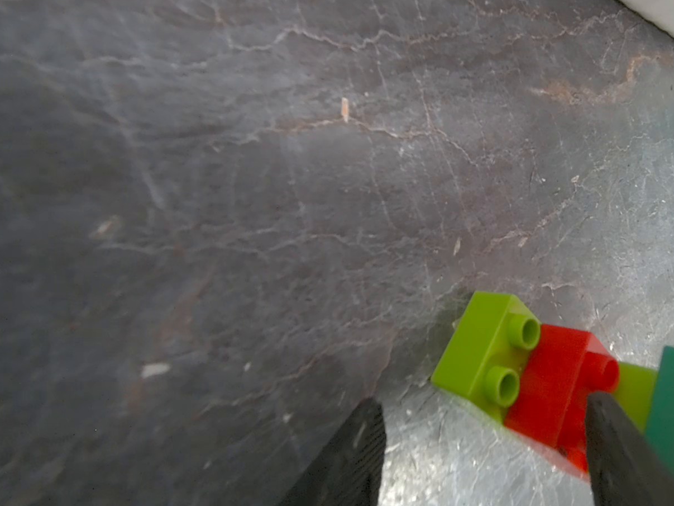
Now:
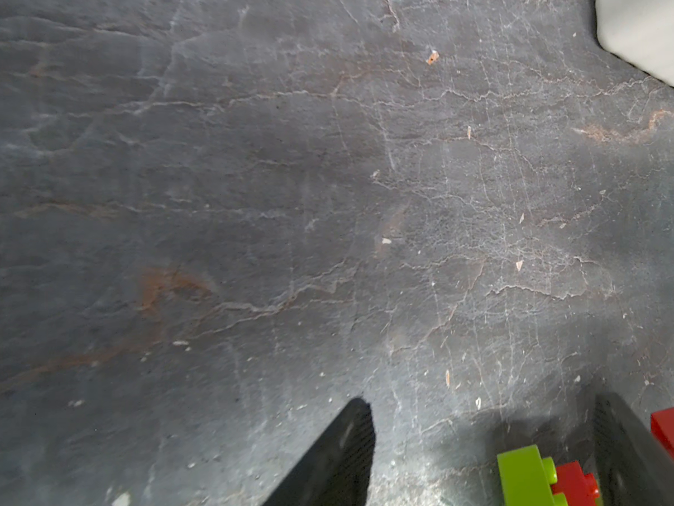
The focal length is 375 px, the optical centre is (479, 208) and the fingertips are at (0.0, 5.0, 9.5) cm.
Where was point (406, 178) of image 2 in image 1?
[197, 221]
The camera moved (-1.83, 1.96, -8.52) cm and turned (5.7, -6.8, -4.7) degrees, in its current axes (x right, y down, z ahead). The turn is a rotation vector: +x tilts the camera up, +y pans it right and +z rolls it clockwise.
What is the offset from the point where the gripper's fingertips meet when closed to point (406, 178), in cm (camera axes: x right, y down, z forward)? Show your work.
Same point in image 1: (197, 221)
Lens distortion: small
With the camera's turn undone = (197, 221) rotated by (-5.7, 6.8, 4.7) degrees = (258, 236)
Disparity in x = 258 - 406 = -148 px
Pixels from centre = 258 - 479 = -221 px
Depth = (focal length * move right - pixels from centre * move ahead) / disparity = (375 * (-1.83) - (-221) * (-8.52)) / (-148) = (-686.25 - 1882.92) / (-148) = -2569.17 / (-148) = 17.4 cm
Right of the camera = (x - centre x) * depth / focal length = (406 - 479) * 17.4 / 375 = -3.4 cm
Down from the camera = (y - centre y) * depth / focal length = (178 - 208) * 17.4 / 375 = -1.4 cm
Offset = (right, down, depth) - fingertips = (-3.4, -1.4, 17.4) - (0.0, 5.0, 9.5) = (-3.4, -6.4, 7.9) cm
Would closing now pinch that exact spot? no
